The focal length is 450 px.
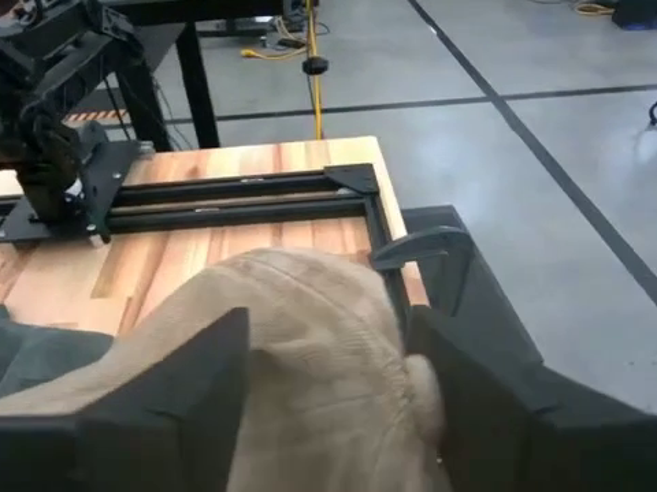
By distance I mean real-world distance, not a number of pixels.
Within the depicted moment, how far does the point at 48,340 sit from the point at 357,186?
0.350 meters

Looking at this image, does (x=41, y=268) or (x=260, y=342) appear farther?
(x=41, y=268)

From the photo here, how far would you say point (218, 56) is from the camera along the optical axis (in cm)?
336.6

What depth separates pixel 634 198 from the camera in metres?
1.926

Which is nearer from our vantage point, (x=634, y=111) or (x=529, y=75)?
(x=634, y=111)

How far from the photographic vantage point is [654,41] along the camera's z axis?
3.208 metres

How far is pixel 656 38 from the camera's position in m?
3.250

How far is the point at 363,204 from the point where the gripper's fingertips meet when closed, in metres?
0.405

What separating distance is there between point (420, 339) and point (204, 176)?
1.745ft

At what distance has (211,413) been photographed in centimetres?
7.0

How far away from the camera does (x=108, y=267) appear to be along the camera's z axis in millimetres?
461

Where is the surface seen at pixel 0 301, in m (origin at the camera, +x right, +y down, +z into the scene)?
(-0.338, 0.057, 0.426)

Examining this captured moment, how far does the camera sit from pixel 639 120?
2407 mm

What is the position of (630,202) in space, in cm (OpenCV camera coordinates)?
(122.1, -17.5, 190.4)

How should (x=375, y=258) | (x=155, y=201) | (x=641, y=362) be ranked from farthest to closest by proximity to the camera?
(x=641, y=362), (x=155, y=201), (x=375, y=258)

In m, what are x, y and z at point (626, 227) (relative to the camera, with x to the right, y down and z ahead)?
(1.137, -0.070, 1.796)

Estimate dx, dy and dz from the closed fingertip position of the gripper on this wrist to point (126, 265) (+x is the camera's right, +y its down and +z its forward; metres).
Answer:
(-0.220, 0.002, 0.352)

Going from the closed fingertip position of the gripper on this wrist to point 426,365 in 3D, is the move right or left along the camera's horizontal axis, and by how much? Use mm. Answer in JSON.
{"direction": "right", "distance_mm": 20}

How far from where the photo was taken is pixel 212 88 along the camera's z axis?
115.51 inches

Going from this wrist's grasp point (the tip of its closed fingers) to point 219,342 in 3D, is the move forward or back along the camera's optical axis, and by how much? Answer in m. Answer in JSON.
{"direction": "back", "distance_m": 0.029}

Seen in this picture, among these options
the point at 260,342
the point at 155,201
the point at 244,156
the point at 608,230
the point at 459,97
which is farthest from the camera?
the point at 459,97

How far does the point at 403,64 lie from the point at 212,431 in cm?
333.2

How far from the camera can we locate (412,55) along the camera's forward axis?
126.80 inches

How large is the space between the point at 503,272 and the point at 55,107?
59.32 inches

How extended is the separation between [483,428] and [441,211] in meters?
1.055

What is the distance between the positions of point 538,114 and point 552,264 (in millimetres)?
1204

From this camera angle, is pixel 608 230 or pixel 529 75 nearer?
pixel 608 230
